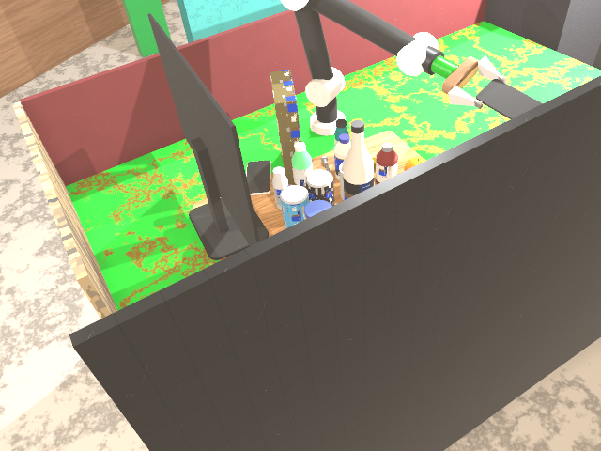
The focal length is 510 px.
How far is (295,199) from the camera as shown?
4.276 ft

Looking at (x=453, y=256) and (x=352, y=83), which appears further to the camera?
(x=352, y=83)

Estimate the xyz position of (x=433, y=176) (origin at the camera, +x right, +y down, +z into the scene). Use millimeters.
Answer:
(195, -73, 756)

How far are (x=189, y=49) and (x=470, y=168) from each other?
1.078 meters

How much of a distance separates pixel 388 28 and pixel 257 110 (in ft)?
1.897

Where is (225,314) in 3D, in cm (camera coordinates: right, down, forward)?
(-10.0, 11.9, 68.9)

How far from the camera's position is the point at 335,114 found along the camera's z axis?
1.662 metres

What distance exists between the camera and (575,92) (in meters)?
0.849

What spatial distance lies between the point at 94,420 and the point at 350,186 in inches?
53.04

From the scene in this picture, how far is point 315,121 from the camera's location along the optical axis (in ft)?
5.519

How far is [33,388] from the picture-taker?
200.6cm

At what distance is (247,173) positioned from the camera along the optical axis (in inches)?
61.53

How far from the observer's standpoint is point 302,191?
4.344ft

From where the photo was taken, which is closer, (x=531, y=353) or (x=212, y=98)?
(x=212, y=98)

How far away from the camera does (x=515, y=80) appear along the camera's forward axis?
181.4 centimetres

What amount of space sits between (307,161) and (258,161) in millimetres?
249

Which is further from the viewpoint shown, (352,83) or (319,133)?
(352,83)

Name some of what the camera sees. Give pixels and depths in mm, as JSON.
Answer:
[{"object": "monitor", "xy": [211, 159], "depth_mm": 1209}, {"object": "phone", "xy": [259, 177], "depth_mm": 1544}, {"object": "can", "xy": [320, 186], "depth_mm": 1334}]
